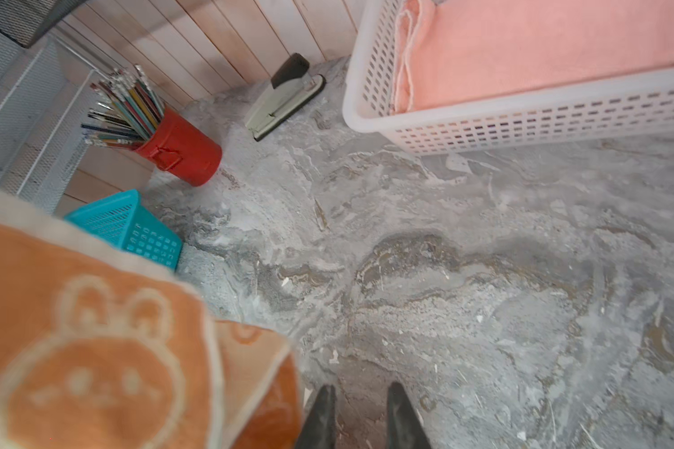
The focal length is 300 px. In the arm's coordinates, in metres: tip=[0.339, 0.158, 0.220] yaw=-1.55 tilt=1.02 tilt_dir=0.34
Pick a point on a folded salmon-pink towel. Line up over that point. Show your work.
Folded salmon-pink towel: at (603, 25)
Going straight down, the gripper lands at: (468, 395)
Offset right in the picture: about 0.176 m
Offset up in the picture: about 0.279 m
Picture right, in the arm's axes = (cos(yaw), sin(yaw)) = (cos(-1.55), sin(-1.55)) = (0.021, -1.000)
Picture up, in the arm's axes = (-sin(yaw), cos(yaw)) = (1.000, 0.021)
Move = offset right * picture right + offset up * picture up = 0.176 * (0.021, -1.000) + 0.279 * (1.000, 0.021) = (0.283, -0.170) m
Target = tip + move = (0.339, 0.158) + (0.283, -0.170) = (0.622, -0.012) m
Distance to move = sqrt(0.283^2 + (-0.170)^2) = 0.330 m
Lined up before the move (within 0.02 m)? 0.330 >= 0.02, so no
